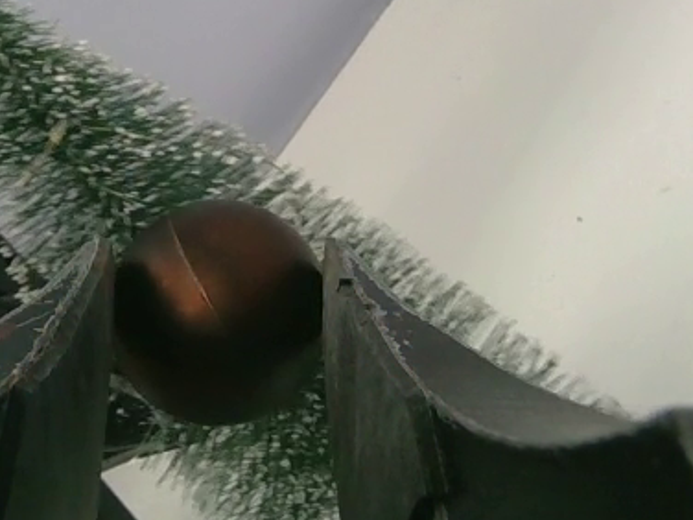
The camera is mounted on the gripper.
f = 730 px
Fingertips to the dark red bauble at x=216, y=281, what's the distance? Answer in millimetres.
14 millimetres

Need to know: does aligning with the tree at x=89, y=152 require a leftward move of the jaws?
yes

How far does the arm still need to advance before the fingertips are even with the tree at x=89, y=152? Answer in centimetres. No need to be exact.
4 centimetres

